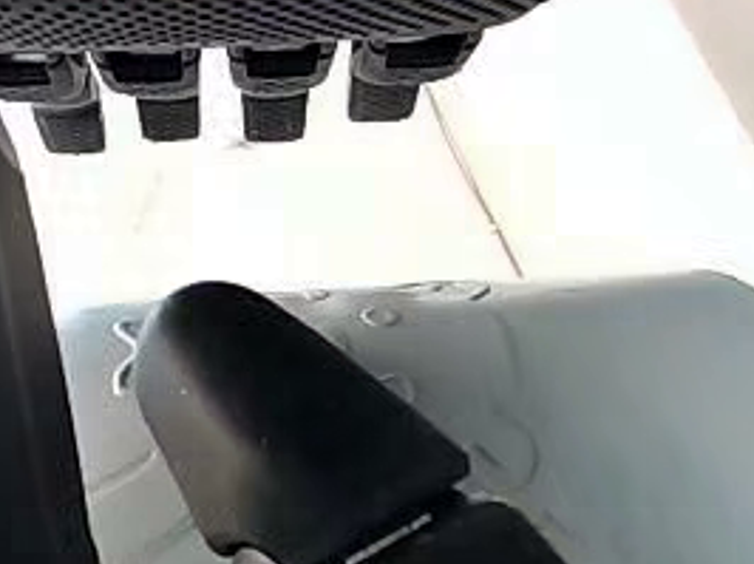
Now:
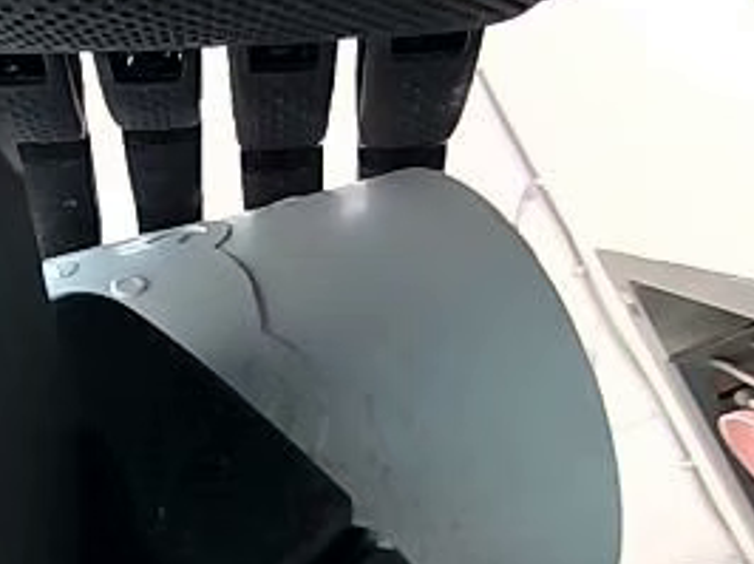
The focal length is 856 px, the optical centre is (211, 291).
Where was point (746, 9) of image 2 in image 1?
out of view
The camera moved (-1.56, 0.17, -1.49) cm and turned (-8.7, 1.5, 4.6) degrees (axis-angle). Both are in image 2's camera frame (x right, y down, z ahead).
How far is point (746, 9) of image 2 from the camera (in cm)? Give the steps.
In image 1: out of view, so can't triangulate
Depth by eye ≈ 29.3 cm
